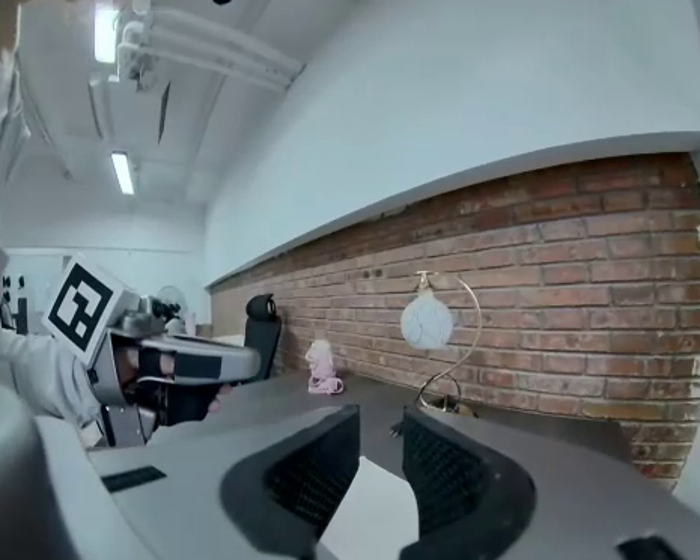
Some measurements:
[request] depth of the point at 200,444
Roughly is fine. Reply in plain English.
[reply] Around 44 cm.
[request] What is the depth value of the point at 310,273? Roughly is fine. Reply in plain English.
[reply] Approximately 132 cm.
[request] Please verify whether the lens is less than 130 cm from the point at 399,163. True or false?
[reply] true
[request] Tell me how far into the scene the point at 265,429 sits, measured from the camera. Roughly is fine. Reply in plain English.
[reply] The camera is 53 cm from the point at 265,429.
[request] From where this photo was taken, how far away is the point at 330,211? Roughly is fine. Reply in plain English.
[reply] The camera is 96 cm from the point at 330,211.
[request] At what distance from the camera does the point at 235,238 appear? Roughly is fine. Reply in plain English.
[reply] Maybe 216 cm.
[request] Range to the point at 538,319? Roughly is fine. Reply in plain English.
[reply] Roughly 47 cm.
